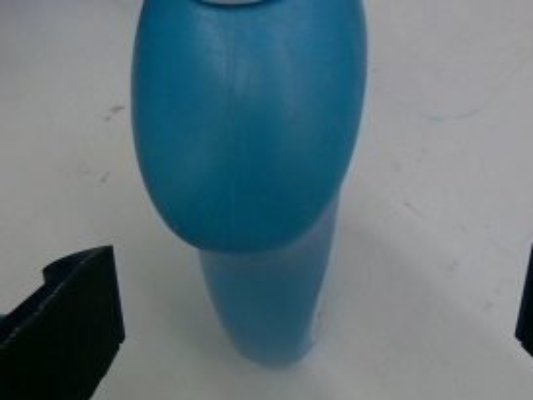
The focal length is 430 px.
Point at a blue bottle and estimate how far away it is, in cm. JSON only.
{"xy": [250, 164], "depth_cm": 8.2}
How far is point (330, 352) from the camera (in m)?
0.22
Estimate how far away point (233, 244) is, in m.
0.09
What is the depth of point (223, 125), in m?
0.08
